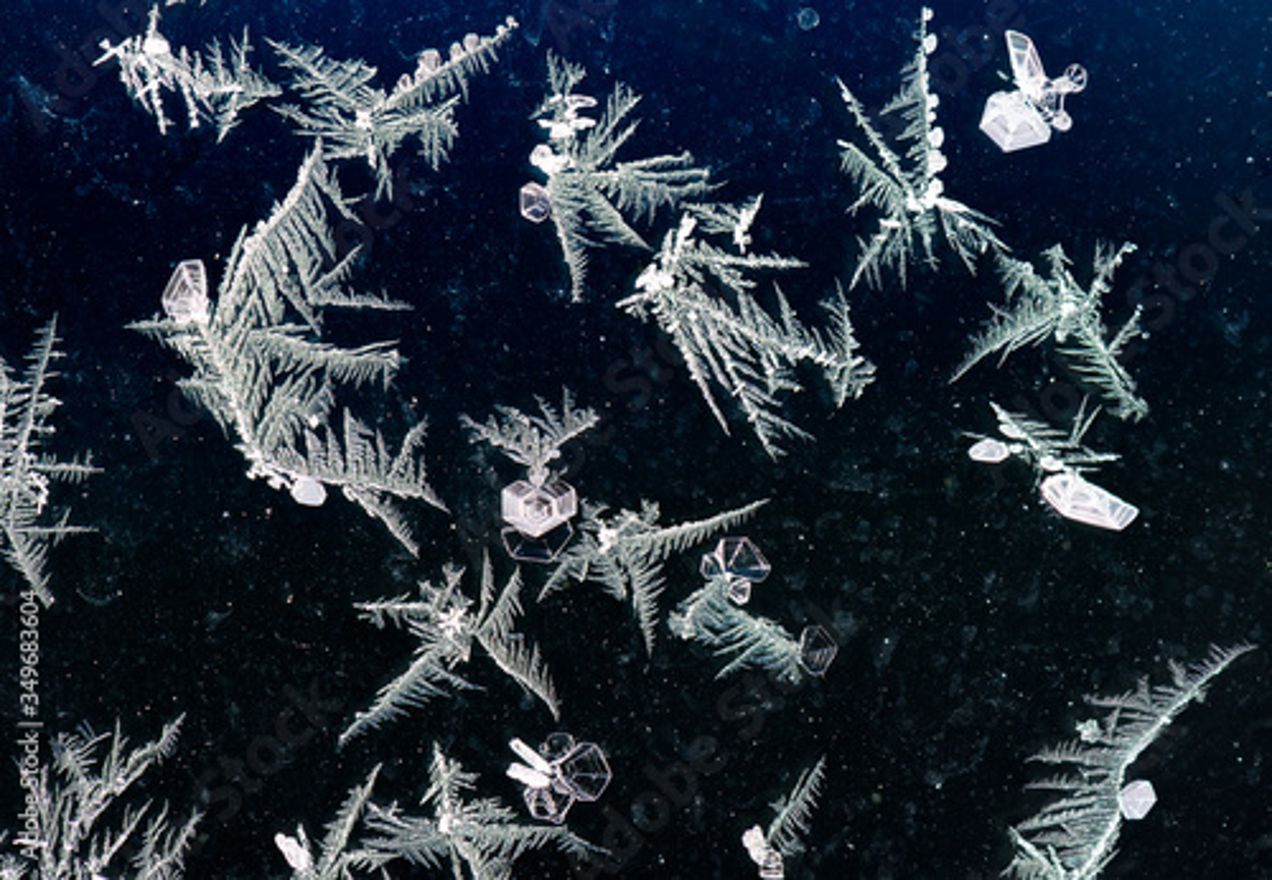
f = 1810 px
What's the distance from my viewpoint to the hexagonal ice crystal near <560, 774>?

~5.6 cm

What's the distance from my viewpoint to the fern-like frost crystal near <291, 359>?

~5.6 cm

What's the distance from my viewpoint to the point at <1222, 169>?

~5.5 cm

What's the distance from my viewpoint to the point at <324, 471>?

~5.6 cm

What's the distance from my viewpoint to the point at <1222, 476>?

~5.5 cm

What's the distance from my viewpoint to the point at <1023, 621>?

~5.5 cm

